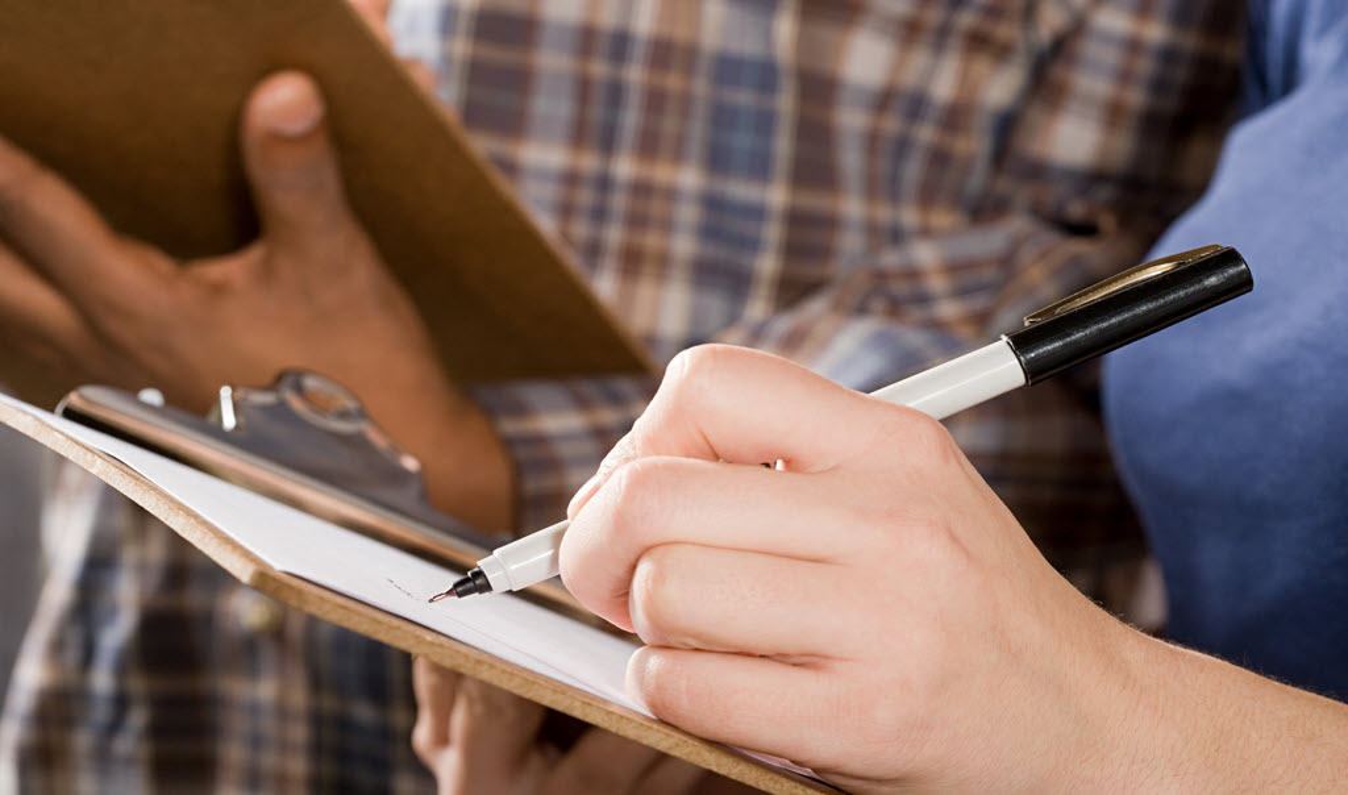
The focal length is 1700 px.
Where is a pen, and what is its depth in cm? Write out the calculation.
Position in the image: (976, 374)
Endpoints: (437, 596), (1245, 266)
Size in pixels = sqrt((1245 - 437)**2 + (596 - 266)**2) = 873 px
True size ~ 13.8 cm
Depth = focal length * true size / size in pixels = 1700 * 13.8 / 873 = 26.9 cm
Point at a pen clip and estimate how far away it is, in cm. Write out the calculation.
Position in the image: (1119, 283)
Endpoints: (1024, 321), (1220, 245)
Size in pixels = sqrt((1220 - 1024)**2 + (321 - 245)**2) = 210 px
True size ~ 3.4 cm
Depth = focal length * true size / size in pixels = 1700 * 3.4 / 210 = 27.5 cm
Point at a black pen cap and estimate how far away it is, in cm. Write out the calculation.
Position in the image: (1127, 309)
Endpoints: (1016, 353), (1243, 262)
Size in pixels = sqrt((1243 - 1016)**2 + (353 - 262)**2) = 245 px
True size ~ 3.9 cm
Depth = focal length * true size / size in pixels = 1700 * 3.9 / 245 = 27.1 cm
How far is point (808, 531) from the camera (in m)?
0.23
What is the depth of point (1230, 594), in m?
0.35
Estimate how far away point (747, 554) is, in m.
0.24
